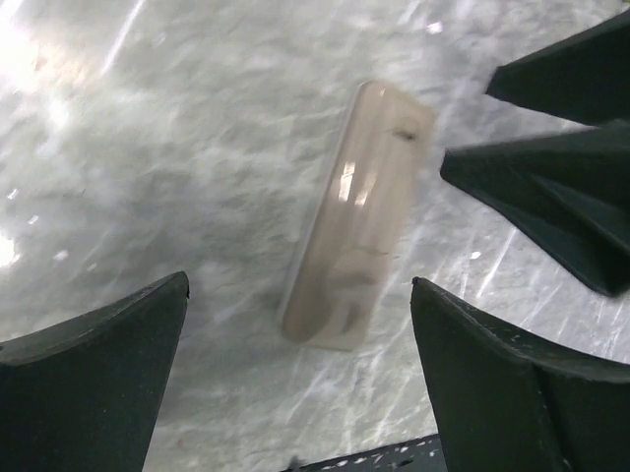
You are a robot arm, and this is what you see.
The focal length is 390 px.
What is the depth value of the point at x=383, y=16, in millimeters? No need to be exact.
Roughly 189 mm from the viewpoint.
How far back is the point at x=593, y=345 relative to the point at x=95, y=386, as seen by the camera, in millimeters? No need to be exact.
Roughly 288 mm farther from the camera.
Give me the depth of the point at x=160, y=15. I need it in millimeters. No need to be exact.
The depth is 143 mm.
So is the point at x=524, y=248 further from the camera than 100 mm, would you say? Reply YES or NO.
YES
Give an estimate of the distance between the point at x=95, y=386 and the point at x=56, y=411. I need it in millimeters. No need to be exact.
My estimate is 13 mm.
